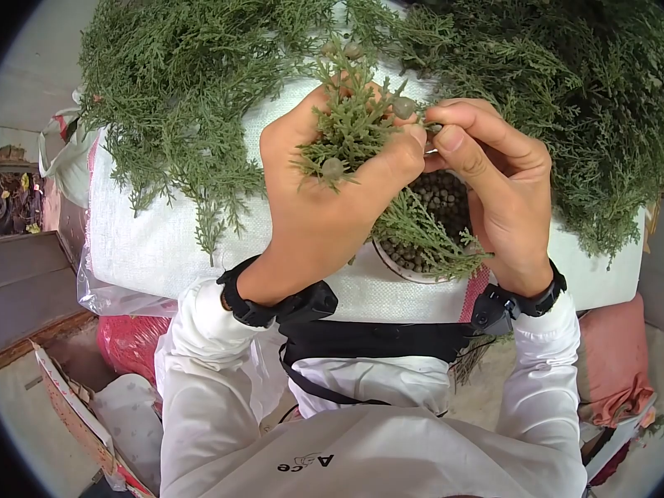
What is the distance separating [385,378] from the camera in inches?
15.85

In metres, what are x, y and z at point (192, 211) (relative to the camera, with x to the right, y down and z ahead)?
(-0.171, -0.045, 0.276)

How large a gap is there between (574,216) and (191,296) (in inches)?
18.21

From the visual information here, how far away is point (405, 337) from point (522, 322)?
0.28 meters

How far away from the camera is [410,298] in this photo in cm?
27.1

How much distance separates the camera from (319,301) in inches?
8.50

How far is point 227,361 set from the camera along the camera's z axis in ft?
0.93

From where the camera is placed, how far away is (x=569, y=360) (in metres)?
0.20

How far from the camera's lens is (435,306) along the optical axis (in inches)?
10.70

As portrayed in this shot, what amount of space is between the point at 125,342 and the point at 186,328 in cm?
94.4

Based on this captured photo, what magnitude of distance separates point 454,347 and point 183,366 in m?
0.51

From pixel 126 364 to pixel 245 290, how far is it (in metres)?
1.14

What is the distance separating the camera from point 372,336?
470mm

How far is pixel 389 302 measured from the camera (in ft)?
0.90

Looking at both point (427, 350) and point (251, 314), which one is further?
point (427, 350)

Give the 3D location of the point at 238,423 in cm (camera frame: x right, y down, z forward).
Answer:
(-10.8, 19.6, 22.3)

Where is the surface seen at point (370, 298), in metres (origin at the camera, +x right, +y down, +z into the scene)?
(0.042, 0.055, 0.275)

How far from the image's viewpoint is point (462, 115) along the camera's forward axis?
103 mm

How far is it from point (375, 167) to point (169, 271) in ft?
0.99
